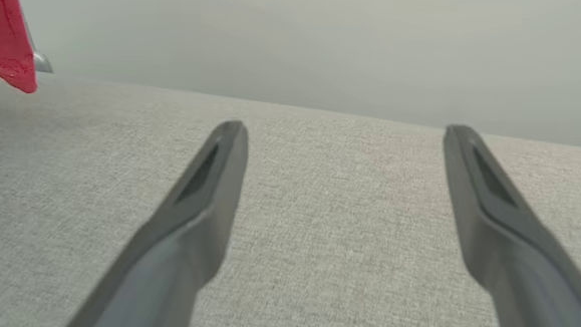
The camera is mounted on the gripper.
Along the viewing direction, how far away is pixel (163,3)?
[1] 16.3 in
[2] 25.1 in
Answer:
2
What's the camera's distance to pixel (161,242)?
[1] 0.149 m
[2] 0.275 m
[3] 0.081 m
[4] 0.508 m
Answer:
3
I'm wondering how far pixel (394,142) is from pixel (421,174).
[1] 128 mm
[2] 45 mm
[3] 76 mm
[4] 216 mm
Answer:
2
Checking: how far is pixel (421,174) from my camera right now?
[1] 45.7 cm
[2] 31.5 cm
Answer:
2
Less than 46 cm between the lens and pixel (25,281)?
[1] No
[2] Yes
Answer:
2
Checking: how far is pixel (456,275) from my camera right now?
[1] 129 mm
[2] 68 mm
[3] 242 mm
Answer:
3
